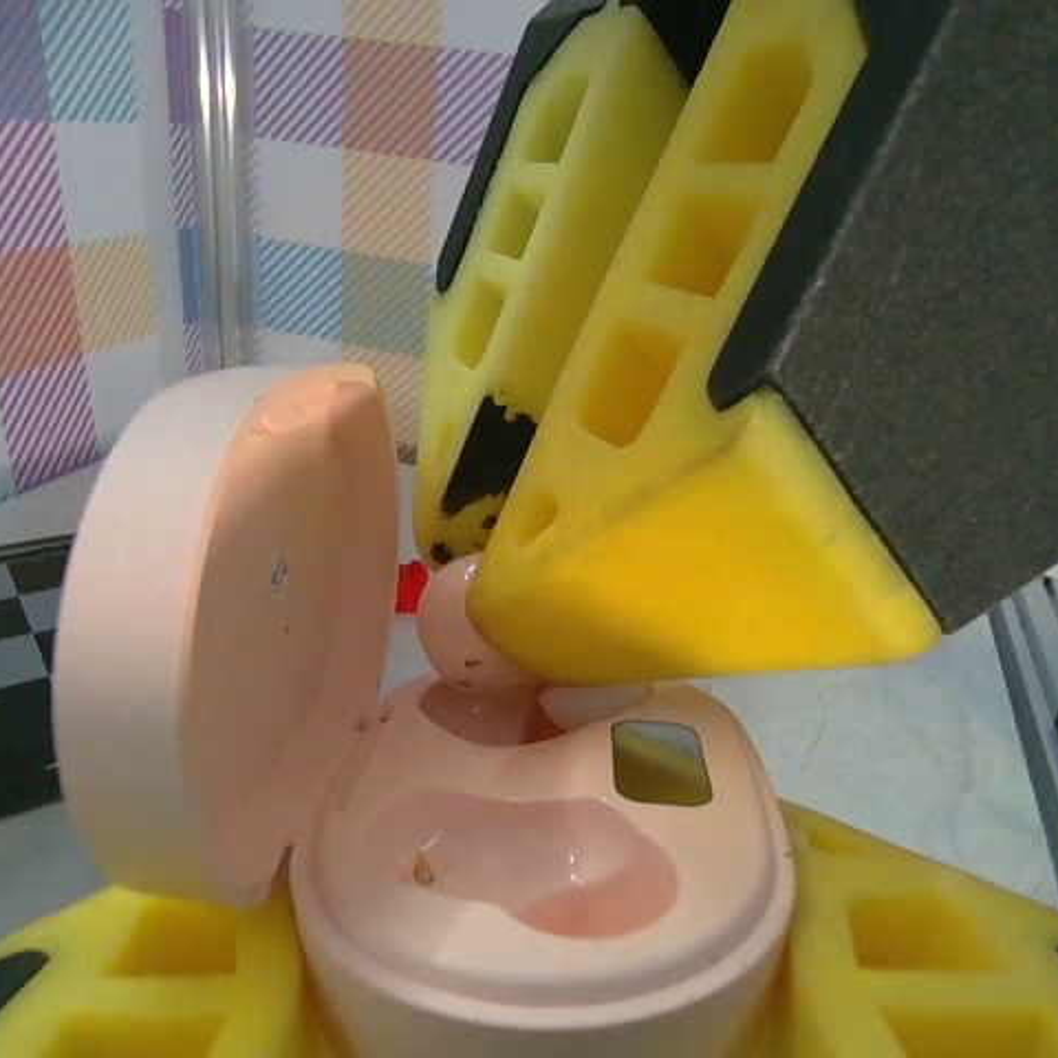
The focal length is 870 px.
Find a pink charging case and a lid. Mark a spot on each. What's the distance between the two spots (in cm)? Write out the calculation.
Pink charging case: pixel (497, 904), depth ~ 6.1 cm
Lid: pixel (232, 563), depth ~ 5.5 cm
Difference across the image ~ 2.9 cm
Depth difference = 6.1 - 5.5 = 0.6 cm
Total distance = sqrt(difference across the image**2 + depth difference**2) = sqrt(2.9**2 + 0.6**2) = 3.0 cm
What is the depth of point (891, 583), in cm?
6.7
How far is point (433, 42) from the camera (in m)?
0.709
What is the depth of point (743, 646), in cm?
7.5
